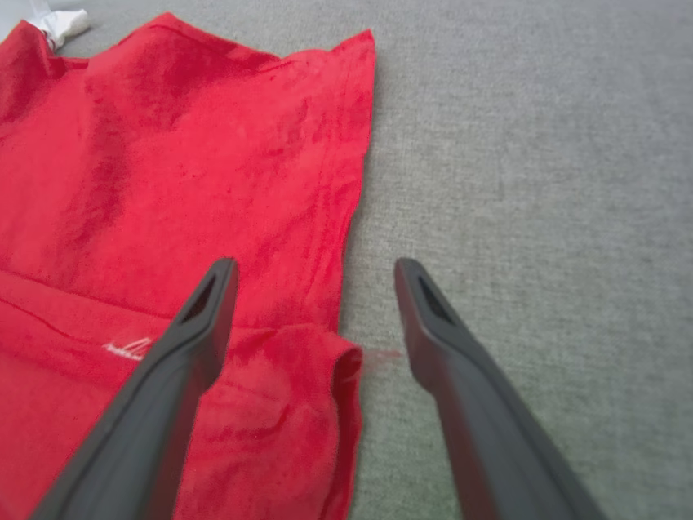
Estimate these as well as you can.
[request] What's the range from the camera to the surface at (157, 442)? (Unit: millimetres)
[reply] 62 millimetres
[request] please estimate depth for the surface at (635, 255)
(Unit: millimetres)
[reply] 141 millimetres
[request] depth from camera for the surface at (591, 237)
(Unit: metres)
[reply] 0.145 metres
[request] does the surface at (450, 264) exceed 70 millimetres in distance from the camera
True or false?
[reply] true
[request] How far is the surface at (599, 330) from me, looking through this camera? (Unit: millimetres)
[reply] 129 millimetres
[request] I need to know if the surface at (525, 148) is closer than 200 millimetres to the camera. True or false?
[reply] true
